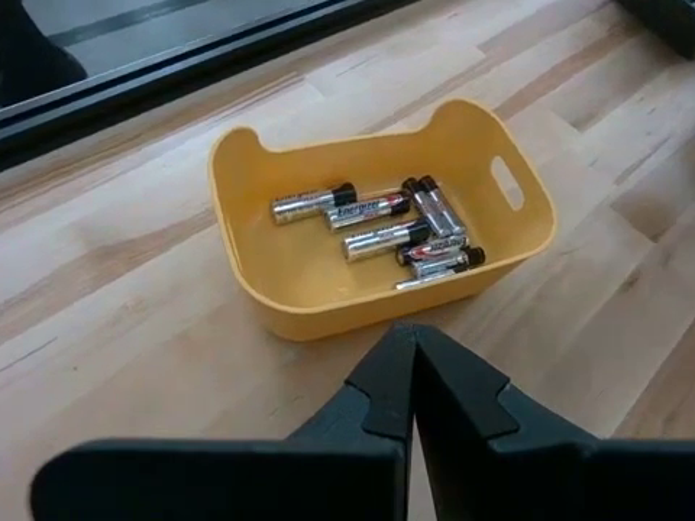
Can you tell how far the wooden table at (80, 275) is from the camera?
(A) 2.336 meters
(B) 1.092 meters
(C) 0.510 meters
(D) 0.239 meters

D

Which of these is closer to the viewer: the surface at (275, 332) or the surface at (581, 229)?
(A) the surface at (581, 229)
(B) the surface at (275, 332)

B

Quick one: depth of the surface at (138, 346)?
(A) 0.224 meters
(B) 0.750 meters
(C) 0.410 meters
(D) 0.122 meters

A

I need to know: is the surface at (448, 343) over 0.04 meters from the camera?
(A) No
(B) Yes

B

